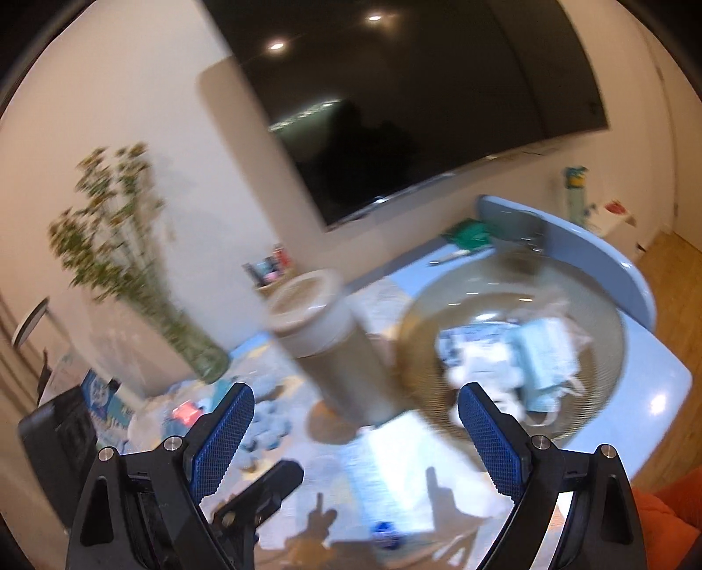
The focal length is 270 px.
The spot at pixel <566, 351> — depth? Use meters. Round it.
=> approximately 0.21 m
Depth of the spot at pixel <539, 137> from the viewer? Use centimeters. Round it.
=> approximately 41 cm
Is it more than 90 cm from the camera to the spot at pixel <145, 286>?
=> no
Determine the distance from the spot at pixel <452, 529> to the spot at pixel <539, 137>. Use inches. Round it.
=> approximately 28 in
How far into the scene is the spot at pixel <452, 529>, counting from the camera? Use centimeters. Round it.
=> approximately 15 cm
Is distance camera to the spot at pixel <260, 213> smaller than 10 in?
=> no
